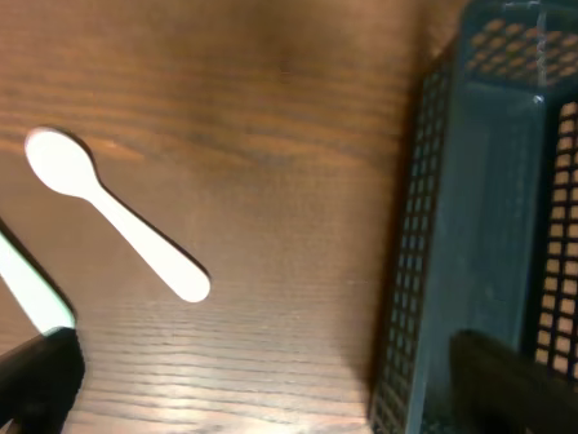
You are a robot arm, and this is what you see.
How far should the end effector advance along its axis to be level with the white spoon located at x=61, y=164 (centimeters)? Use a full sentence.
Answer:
The approach-axis offset between the TCP and the white spoon located at x=61, y=164 is 19.4 centimeters.
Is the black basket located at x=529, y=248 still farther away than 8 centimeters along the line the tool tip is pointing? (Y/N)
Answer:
Y
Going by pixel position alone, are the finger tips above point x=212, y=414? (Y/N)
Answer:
Y.
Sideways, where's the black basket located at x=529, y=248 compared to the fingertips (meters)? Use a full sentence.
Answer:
The lateral move that lines the hand up with the black basket located at x=529, y=248 is 0.195 meters right.
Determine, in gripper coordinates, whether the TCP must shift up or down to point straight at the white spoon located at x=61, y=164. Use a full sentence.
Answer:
In the gripper frame, pointing straight at the white spoon located at x=61, y=164 requires the gripper to move down.
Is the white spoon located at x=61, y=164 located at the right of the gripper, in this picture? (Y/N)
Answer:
N
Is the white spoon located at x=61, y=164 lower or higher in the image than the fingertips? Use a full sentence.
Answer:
In the image, the white spoon located at x=61, y=164 appears higher than the fingertips.
